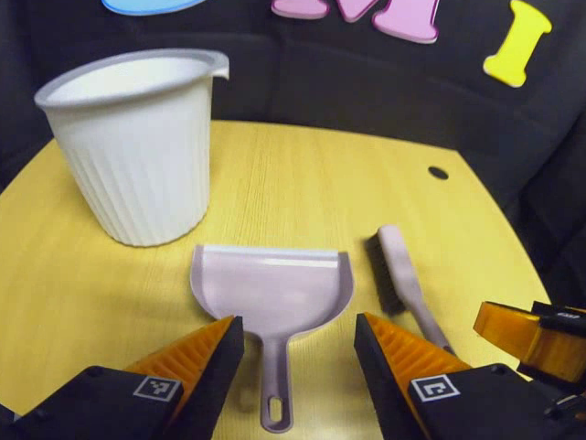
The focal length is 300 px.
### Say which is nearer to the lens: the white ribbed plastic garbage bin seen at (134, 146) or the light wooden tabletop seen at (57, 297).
The white ribbed plastic garbage bin.

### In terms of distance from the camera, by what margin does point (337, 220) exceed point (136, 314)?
17.1cm.

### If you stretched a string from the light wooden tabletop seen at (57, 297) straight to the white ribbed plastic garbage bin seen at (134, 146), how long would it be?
27.8cm.

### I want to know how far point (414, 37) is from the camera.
47.4cm.

